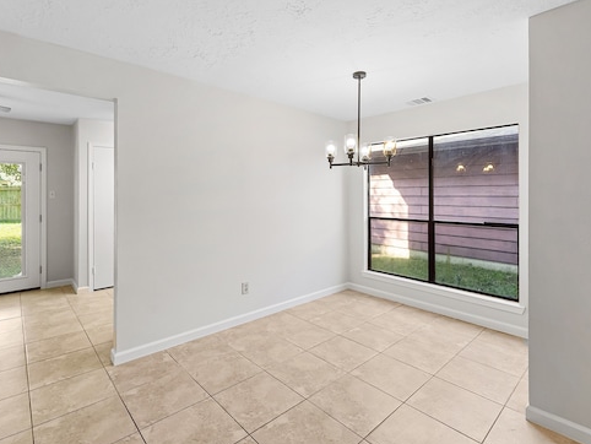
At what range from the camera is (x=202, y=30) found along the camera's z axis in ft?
7.11

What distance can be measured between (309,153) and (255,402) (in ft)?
10.1

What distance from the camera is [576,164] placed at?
6.25 feet

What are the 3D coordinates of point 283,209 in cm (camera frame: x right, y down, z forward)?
(-15, -19, 414)

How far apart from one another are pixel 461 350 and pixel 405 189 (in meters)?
2.18

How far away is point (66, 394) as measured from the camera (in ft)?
8.16

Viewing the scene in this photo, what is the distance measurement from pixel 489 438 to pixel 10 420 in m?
3.12

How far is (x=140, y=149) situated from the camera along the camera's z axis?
290 cm

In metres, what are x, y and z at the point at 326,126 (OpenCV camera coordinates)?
(0.48, -1.47, 4.62)

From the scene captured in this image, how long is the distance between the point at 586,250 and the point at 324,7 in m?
2.22

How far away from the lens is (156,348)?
123 inches

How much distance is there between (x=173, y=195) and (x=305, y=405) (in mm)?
2199

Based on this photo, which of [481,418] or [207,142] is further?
[207,142]

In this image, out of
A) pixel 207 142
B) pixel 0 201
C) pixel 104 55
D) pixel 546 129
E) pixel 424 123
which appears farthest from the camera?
pixel 0 201

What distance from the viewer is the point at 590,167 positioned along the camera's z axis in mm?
1860

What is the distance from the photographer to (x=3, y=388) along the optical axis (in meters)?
2.54

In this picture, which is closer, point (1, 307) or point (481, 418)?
point (481, 418)

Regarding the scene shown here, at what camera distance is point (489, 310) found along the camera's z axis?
3623 millimetres

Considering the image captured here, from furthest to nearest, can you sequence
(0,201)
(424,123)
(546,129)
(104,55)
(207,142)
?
1. (0,201)
2. (424,123)
3. (207,142)
4. (104,55)
5. (546,129)

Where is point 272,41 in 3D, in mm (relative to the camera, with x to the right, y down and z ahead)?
(-177, -1423, 2316)

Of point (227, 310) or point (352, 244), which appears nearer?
point (227, 310)

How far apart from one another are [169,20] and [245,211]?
2.13 metres

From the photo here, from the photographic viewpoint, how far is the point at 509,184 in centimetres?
354
